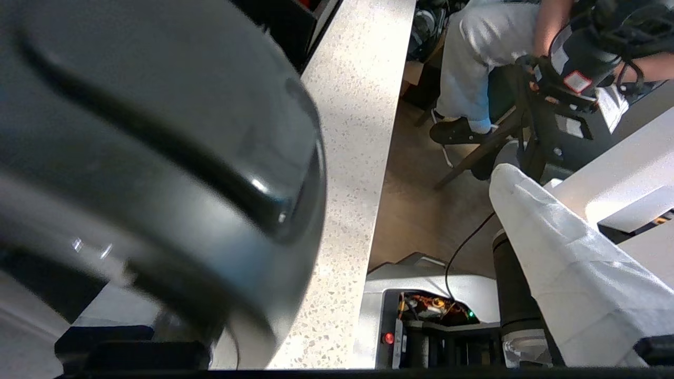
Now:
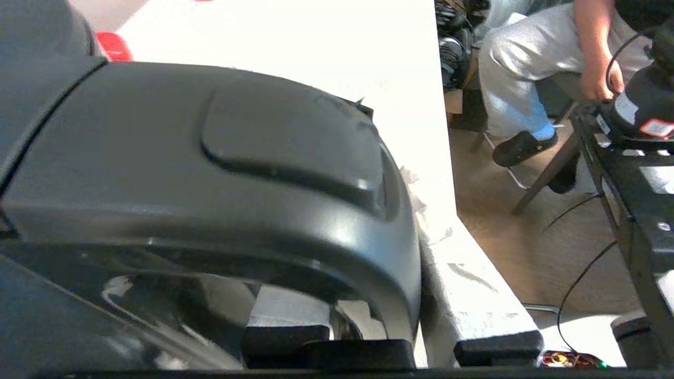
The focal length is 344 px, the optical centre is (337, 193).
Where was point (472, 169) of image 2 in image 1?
[410, 140]
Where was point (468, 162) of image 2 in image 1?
[409, 133]
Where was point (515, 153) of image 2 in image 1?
[450, 134]
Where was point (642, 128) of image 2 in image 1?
[566, 79]
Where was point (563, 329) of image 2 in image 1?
[449, 280]
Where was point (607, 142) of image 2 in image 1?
[536, 87]
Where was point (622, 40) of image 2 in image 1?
hidden
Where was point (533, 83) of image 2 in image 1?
[487, 70]
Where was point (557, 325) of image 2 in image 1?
[445, 276]
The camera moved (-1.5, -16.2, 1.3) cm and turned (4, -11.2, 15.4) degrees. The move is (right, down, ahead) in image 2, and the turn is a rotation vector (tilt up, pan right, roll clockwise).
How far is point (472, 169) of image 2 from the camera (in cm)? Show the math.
Same point in image 1: (410, 140)
Lens distortion: small
Without the rotation = (410, 140) rotated by (-4, 11.2, -15.4) degrees = (467, 134)
Shift in y = 134 - 169 = -35 px
Pixels from centre = 134 - 193 = -59 px
Depth = (focal length * move down - pixels from centre * move ahead) / shift = (344 * (-16.2) - (-59) * 1.3) / (-35) = (-5572.8 - (-76.7)) / (-35) = -5496.1 / (-35) = 157.0 cm
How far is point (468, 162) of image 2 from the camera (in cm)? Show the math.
Same point in image 1: (409, 133)
Lens distortion: small
Without the rotation = (409, 133) rotated by (-4, 11.2, -15.4) degrees = (464, 128)
Shift in y = 128 - 162 = -34 px
Pixels from centre = 128 - 193 = -65 px
Depth = (focal length * move down - pixels from centre * move ahead) / shift = (344 * (-16.2) - (-65) * 1.3) / (-34) = (-5572.8 - (-84.5)) / (-34) = -5488.3 / (-34) = 161.4 cm
